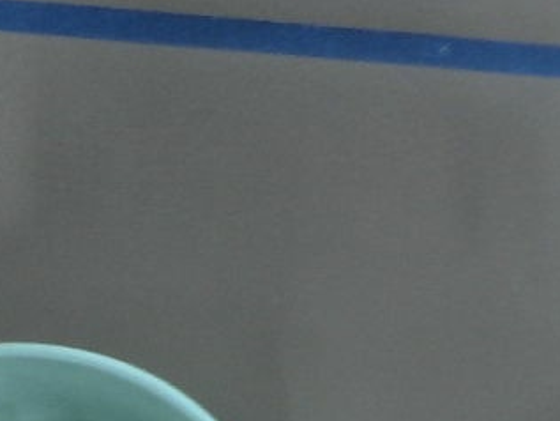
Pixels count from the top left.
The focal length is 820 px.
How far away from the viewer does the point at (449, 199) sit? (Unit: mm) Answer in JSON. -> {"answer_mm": 250}
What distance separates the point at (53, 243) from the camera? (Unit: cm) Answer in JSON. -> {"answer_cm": 24.8}
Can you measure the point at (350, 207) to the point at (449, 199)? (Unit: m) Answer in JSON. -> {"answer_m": 0.031}
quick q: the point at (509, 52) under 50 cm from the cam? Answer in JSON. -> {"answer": true}
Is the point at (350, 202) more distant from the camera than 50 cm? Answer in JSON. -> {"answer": false}
